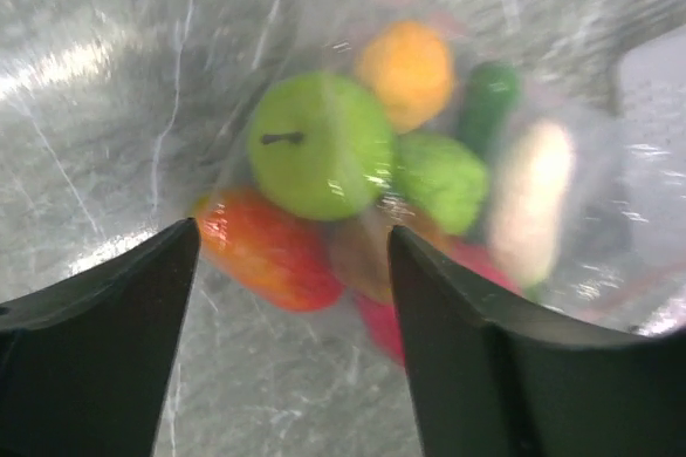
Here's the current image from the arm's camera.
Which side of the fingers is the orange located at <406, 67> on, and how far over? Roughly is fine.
Close to 6 cm to the right.

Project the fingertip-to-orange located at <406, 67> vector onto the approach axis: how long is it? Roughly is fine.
Still 12 cm.

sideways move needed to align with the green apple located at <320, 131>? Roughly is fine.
From here, 1 cm to the right.

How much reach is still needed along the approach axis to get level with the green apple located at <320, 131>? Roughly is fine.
8 cm forward.

